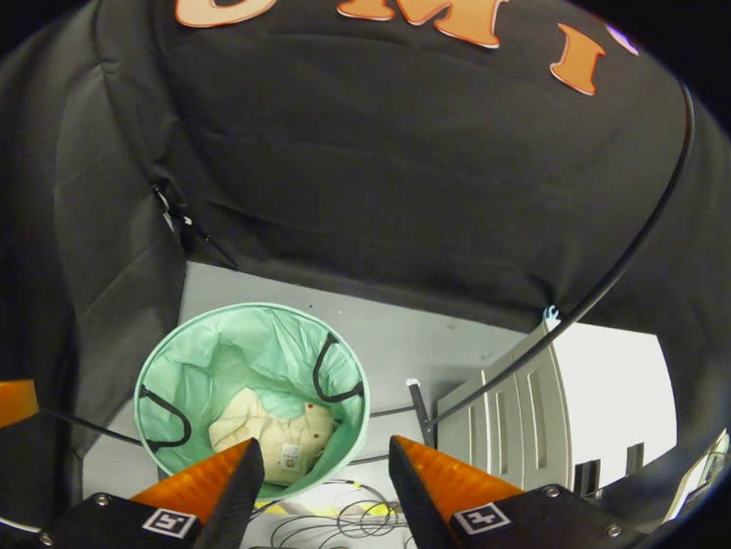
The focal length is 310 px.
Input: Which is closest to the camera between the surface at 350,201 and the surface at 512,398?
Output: That would be the surface at 512,398.
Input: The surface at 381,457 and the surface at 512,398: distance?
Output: It comes to 44.3 cm.
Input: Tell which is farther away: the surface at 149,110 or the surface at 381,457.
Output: Farther: the surface at 381,457
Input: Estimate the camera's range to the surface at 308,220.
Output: About 87.2 cm.
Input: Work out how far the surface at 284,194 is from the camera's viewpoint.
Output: The surface at 284,194 sits about 80.8 cm away.
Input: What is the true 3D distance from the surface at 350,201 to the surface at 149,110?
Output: Approximately 64.2 cm.
